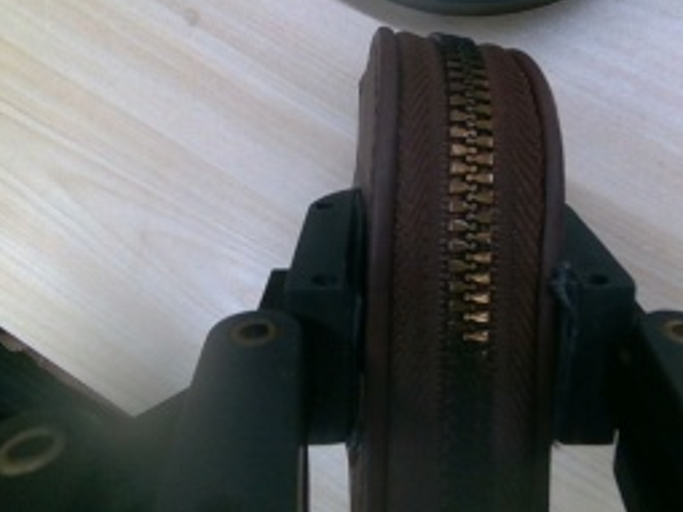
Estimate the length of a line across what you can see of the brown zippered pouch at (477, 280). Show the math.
Physical size: about 2.5 cm
Edge pixels: (367, 277), (544, 282)
Apparent size = sqrt((544 - 367)^2 + (282 - 277)^2) = 177 px
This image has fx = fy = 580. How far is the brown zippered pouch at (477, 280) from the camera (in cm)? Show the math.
Depth = focal length * physical size / apparent size = 580 * 2.5 / 177 = 8.2 cm
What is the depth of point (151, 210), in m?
0.217
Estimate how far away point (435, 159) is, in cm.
8.3
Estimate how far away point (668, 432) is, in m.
0.063
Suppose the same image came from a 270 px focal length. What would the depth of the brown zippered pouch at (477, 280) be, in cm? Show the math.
Depth = focal length * physical size / apparent size = 270 * 2.5 / 177 = 3.8 cm
